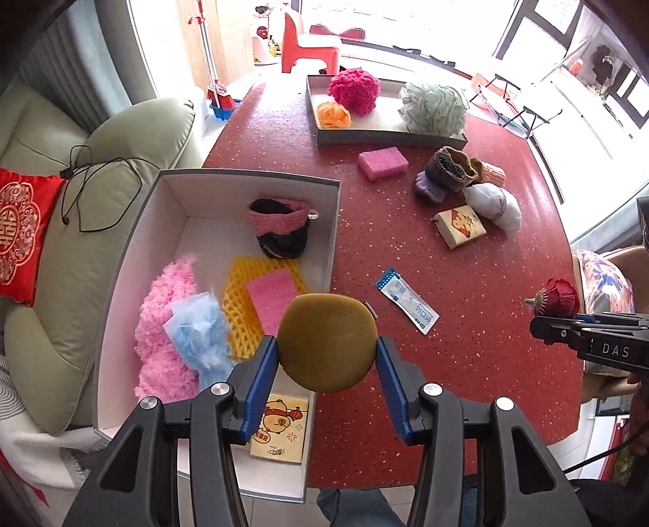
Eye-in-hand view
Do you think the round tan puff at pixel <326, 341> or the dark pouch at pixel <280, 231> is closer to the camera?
Looking at the round tan puff at pixel <326, 341> and the dark pouch at pixel <280, 231>, the camera sits closer to the round tan puff.
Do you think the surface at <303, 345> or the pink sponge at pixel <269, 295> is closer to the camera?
Looking at the surface at <303, 345> and the pink sponge at pixel <269, 295>, the camera sits closer to the surface at <303, 345>.
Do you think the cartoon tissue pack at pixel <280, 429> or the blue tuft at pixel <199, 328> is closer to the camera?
Looking at the cartoon tissue pack at pixel <280, 429> and the blue tuft at pixel <199, 328>, the camera sits closer to the blue tuft.
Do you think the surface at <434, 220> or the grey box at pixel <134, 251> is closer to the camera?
Looking at the surface at <434, 220> and the grey box at pixel <134, 251>, the camera sits closer to the grey box at pixel <134, 251>.
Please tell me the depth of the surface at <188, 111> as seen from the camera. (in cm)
From the lens, the surface at <188, 111> is about 49.1 centimeters away.
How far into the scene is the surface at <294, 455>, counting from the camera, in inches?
The distance from the camera to the surface at <294, 455> is 8.1 inches.
